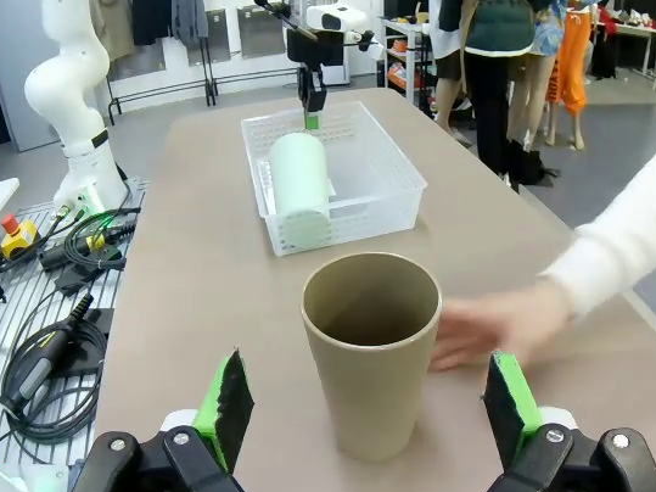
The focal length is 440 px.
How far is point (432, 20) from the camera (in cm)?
226.2
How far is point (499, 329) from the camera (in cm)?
35.1
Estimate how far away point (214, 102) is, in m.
3.616
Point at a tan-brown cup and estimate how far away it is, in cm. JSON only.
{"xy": [373, 352], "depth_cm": 23.0}
